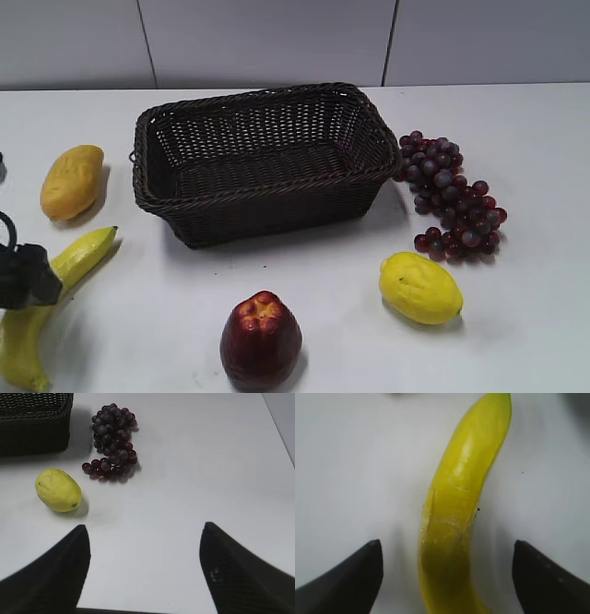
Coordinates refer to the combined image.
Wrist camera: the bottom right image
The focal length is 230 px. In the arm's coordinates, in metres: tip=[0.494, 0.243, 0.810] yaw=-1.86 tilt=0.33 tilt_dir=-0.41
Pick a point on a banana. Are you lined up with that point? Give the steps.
Banana: at (461, 513)
Going straight down, the gripper lands at: (446, 548)
Gap right in the image ~ 0.009 m
Gap up in the image ~ 0.022 m
Image right, in the arm's axes = (cos(yaw), sin(yaw)) = (cos(-1.86), sin(-1.86)) = (-0.285, -0.958)
Image up, in the arm's axes = (-sin(yaw), cos(yaw)) = (0.958, -0.285)
Move = gap right * image right + gap up * image up = 0.009 * (-0.285, -0.958) + 0.022 * (0.958, -0.285) = (0.019, -0.015) m
New position = tip + move = (0.494, 0.243) + (0.019, -0.015) = (0.513, 0.228) m
Distance to move = sqrt(0.019**2 + (-0.015)**2) = 0.024 m
Lined up (within 0.02 m)? 0.024 >= 0.02, so no
